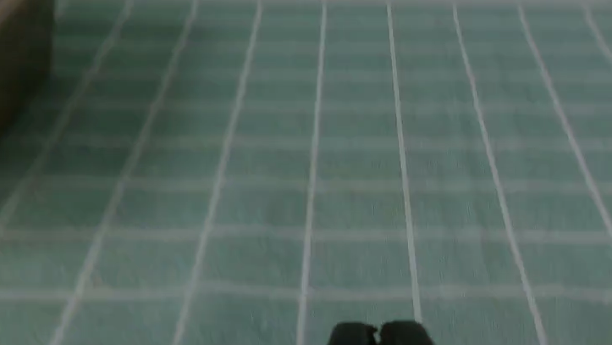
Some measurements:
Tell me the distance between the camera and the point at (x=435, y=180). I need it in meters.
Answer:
Somewhere near 0.389 m.
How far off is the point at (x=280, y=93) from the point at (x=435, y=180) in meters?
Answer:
Roughly 0.122 m in a straight line.
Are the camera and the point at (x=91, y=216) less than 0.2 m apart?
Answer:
no
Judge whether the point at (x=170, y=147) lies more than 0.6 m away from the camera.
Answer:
no
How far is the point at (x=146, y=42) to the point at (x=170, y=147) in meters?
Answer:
Approximately 0.129 m.
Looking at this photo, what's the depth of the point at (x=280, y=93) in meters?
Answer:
The camera is 0.464 m from the point at (x=280, y=93).
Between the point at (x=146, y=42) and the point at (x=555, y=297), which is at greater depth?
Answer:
My answer is the point at (x=146, y=42).
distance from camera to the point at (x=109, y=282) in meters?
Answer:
Maybe 0.336 m.
